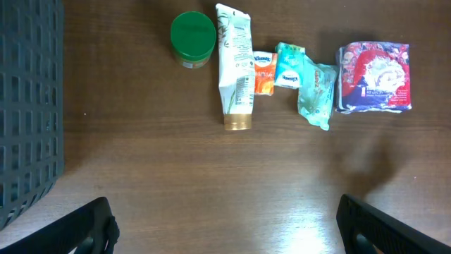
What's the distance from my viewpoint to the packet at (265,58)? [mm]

407 mm.

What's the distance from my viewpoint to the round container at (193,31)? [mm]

329 mm.

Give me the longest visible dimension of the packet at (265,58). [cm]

7.6 cm.

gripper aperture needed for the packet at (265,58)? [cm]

3.5 cm.

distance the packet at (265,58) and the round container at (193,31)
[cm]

14.1 cm.

